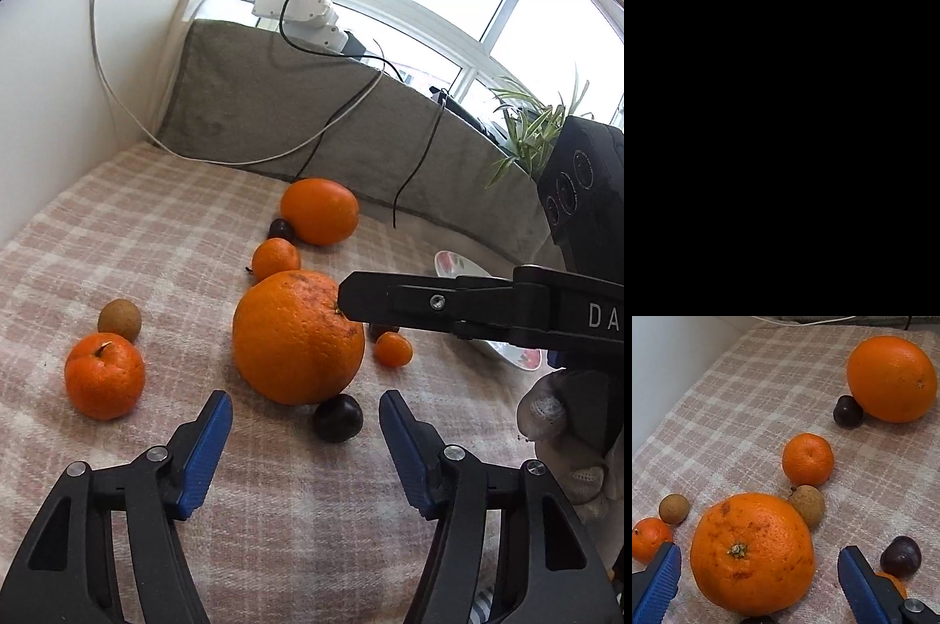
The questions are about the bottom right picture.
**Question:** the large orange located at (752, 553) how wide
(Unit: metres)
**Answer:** It measures about 0.068 m.

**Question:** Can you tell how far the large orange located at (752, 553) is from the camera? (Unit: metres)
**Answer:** I'd say 0.134 m.

